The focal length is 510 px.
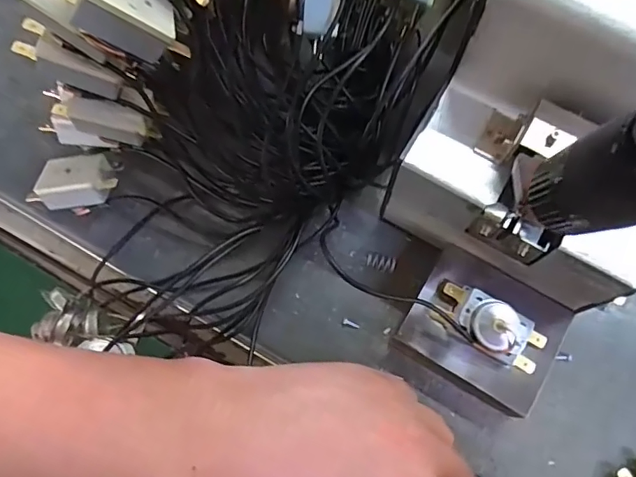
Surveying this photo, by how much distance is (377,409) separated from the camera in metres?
0.208

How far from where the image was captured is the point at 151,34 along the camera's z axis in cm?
21.2

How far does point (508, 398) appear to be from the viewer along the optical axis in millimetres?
271

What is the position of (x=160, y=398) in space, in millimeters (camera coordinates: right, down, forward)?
(-59, 60, 189)

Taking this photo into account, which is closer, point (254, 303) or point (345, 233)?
point (254, 303)

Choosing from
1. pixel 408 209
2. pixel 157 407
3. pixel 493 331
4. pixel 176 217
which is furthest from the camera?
pixel 176 217

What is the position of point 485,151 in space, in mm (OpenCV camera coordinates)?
(84, -43, 254)

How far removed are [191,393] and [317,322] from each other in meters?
0.125

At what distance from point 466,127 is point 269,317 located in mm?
155

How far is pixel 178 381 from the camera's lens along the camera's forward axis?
0.195 meters

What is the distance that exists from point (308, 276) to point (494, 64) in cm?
15.8

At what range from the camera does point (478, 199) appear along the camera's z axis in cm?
24.5

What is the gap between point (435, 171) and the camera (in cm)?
25.0

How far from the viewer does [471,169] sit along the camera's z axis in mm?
252

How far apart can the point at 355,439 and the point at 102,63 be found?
0.205 meters

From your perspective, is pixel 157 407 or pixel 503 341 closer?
pixel 157 407

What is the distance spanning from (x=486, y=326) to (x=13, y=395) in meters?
0.214

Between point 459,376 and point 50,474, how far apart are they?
196 millimetres

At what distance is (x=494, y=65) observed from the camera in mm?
260

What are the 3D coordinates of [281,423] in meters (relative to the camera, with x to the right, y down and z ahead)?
(-0.014, 0.071, 0.195)

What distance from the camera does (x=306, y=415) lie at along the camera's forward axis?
19.9 centimetres

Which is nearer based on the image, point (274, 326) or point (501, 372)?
point (501, 372)

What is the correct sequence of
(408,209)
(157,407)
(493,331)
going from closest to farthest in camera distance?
(157,407)
(493,331)
(408,209)
